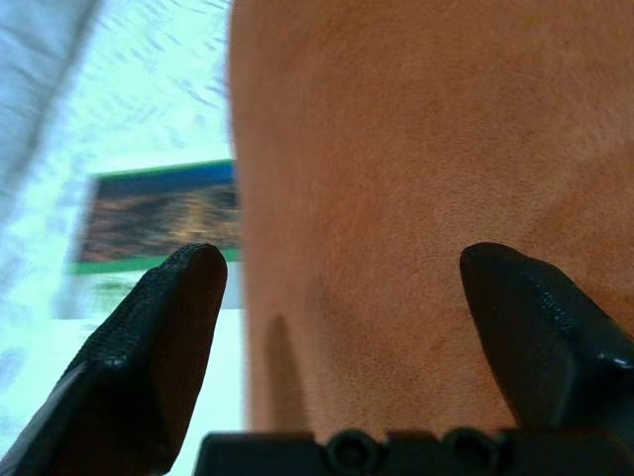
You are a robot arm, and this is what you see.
depth reading for pixel 24,386: 27.7 cm
pixel 354,67 z-depth: 16.5 cm
distance camera to pixel 534,76: 13.2 cm
pixel 494,180 distance from pixel 534,76: 4.1 cm
